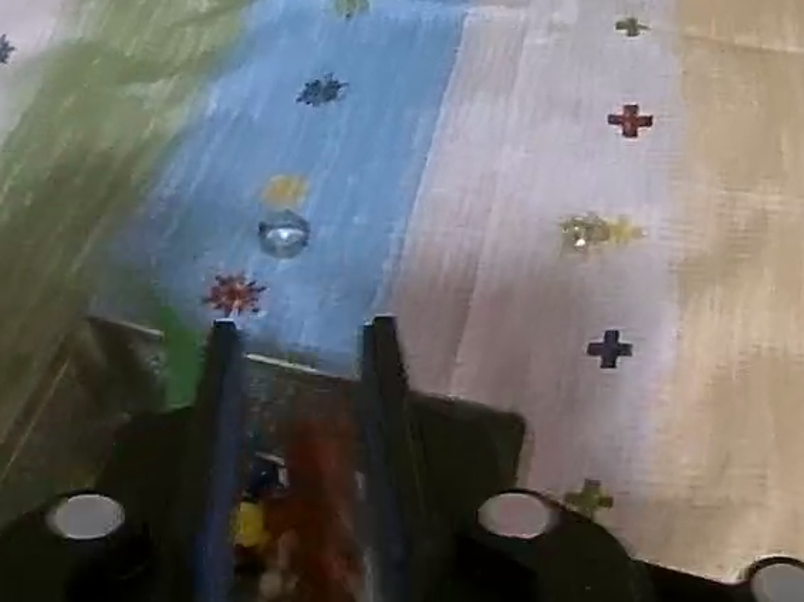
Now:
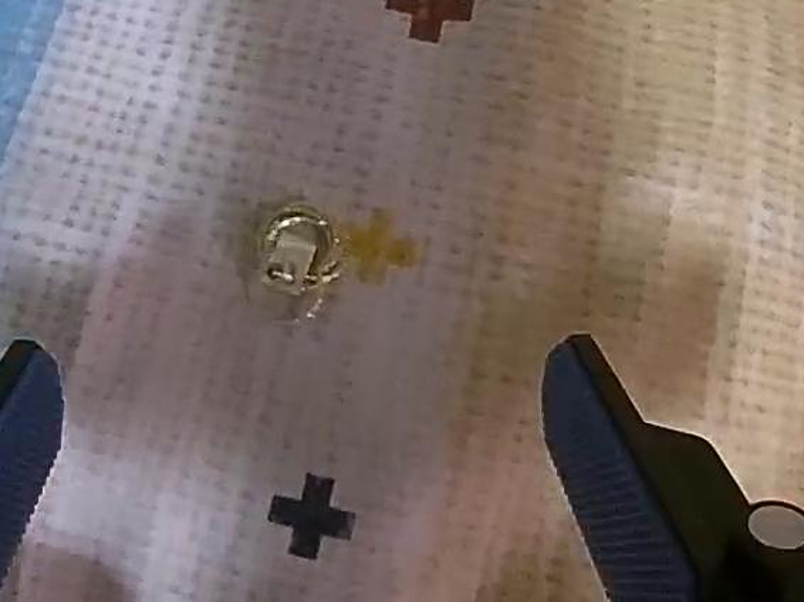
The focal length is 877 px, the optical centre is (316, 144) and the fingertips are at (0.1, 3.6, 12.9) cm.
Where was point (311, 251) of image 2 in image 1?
[590, 234]
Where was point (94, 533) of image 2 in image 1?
[494, 368]
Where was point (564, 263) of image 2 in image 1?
[720, 233]
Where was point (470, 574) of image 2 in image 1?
[698, 374]
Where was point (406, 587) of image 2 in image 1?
[667, 380]
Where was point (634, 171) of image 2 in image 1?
[749, 190]
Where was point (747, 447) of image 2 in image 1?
out of view
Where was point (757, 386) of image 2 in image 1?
out of view
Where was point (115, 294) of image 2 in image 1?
[493, 258]
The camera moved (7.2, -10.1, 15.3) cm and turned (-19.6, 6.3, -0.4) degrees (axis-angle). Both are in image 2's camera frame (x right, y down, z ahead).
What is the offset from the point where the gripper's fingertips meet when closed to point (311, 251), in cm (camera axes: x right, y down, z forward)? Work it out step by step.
Match in image 1: (590, 234)
Lens distortion: small
Corrected for the turn = (590, 234) rotated by (19.6, -6.3, 0.4) degrees = (492, -67)
Disparity in y = -67 − 251 = -318 px
Pixels from centre = -67 − 144 = -211 px
Depth = (focal length × move down − pixels from centre × move ahead) / disparity = (877 × (-10.1) − (-211) × 15.3) / (-318) = (-8857.7 − (-3228.3)) / (-318) = -5629.4 / (-318) = 17.7 cm
Right of the camera = (x − centre x) × depth / focal length = (311 − 316) × 17.7 / 877 = -0.1 cm
Down from the camera = (y − centre y) × depth / focal length = (251 − 144) × 17.7 / 877 = 2.2 cm
From the fingertips = (right, down, depth) − fingertips = (-0.1, 2.2, 17.7) − (0.1, 3.6, 12.9) = (-0.2, -1.4, 4.8) cm
Would the fingertips close on that exact spot? no
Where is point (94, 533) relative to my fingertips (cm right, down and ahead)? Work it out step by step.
Match in image 1: (494, 368)
Lens distortion: noticeable, but triangulation still works here
Corrected for the turn = (494, 368) rotated by (19.6, -6.3, 0.4) degrees = (391, 63)
Disparity in y = 63 − 533 = -470 px
Pixels from centre = 63 − 144 = -81 px
Depth = (focal length × move down − pixels from centre × move ahead) / disparity = (877 × (-10.1) − (-81) × 15.3) / (-470) = (-8857.7 − (-1239.3)) / (-470) = -7618.4 / (-470) = 16.2 cm
Right of the camera ≈ -4.5 cm
Down from the camera ≈ 7.9 cm
From the fingertips = (right, down, depth) − fingertips = (-4.5, 7.9, 16.2) − (0.1, 3.6, 12.9) = (-4.6, 4.3, 3.3) cm
Would the fingertips close on that exact spot? no
